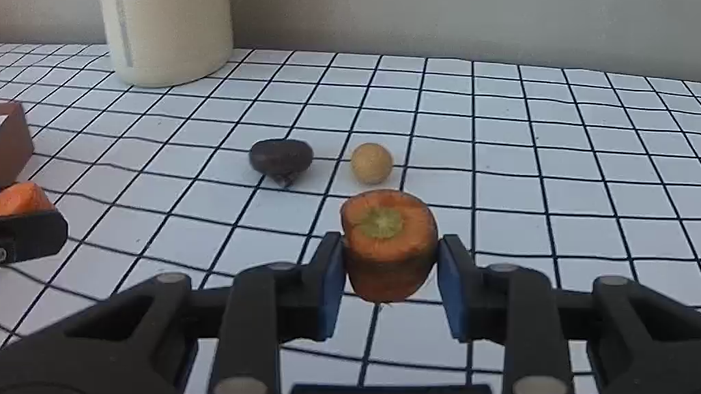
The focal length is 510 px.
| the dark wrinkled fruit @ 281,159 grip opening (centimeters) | 3.7 |
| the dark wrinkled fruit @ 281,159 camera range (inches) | 12.7 |
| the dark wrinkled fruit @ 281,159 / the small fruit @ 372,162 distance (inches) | 2.3 |
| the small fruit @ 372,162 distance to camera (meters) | 0.325 |
